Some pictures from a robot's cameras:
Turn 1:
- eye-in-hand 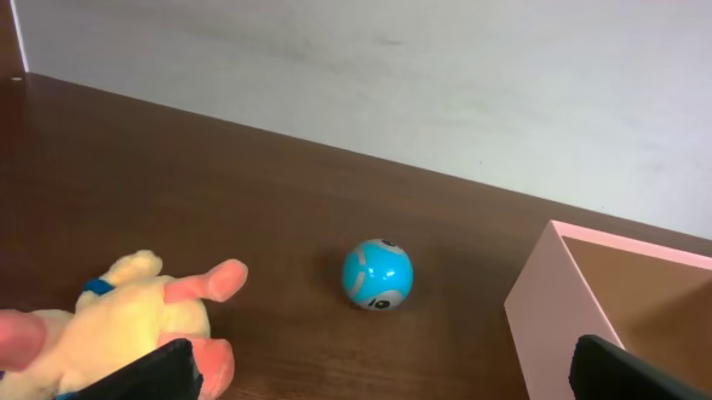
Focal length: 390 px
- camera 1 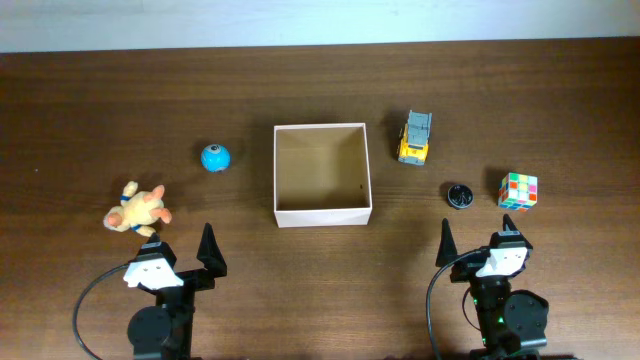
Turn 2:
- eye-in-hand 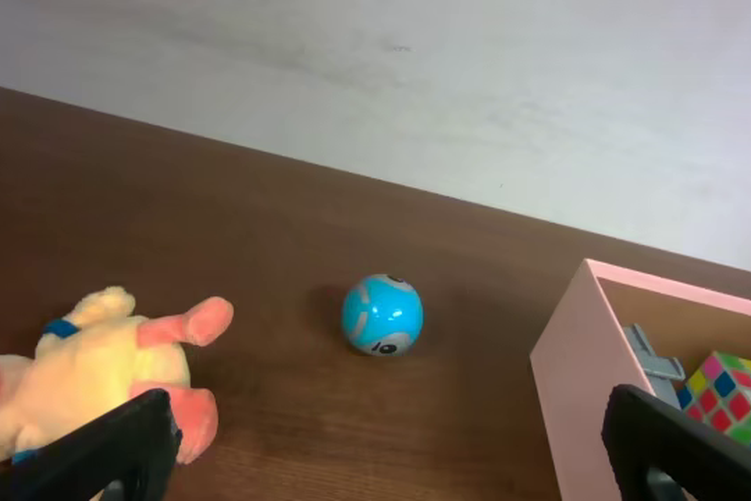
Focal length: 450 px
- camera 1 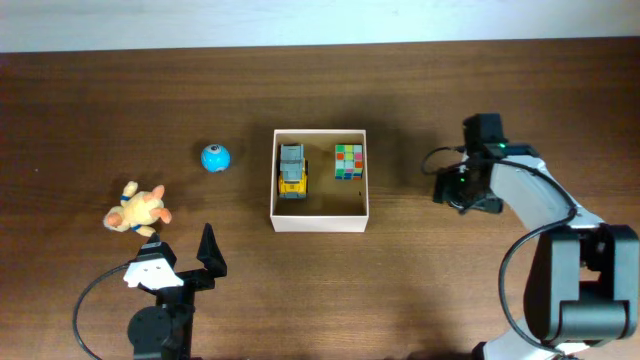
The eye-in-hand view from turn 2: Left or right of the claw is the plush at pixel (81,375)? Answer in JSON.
{"result": "left"}
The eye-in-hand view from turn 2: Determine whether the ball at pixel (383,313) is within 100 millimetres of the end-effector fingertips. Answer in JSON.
{"result": false}
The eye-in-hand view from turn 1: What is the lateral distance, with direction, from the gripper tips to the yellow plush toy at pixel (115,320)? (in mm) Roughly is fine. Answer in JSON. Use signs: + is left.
{"left_mm": 154}
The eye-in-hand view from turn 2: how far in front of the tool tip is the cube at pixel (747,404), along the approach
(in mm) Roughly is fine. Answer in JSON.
{"result_mm": 162}
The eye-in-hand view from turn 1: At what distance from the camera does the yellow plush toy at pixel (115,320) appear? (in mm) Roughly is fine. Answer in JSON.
{"result_mm": 219}
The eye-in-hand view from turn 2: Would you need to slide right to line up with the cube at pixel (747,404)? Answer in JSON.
{"result": true}
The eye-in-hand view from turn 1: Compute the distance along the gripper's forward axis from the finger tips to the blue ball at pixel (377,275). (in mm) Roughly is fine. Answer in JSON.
{"result_mm": 188}
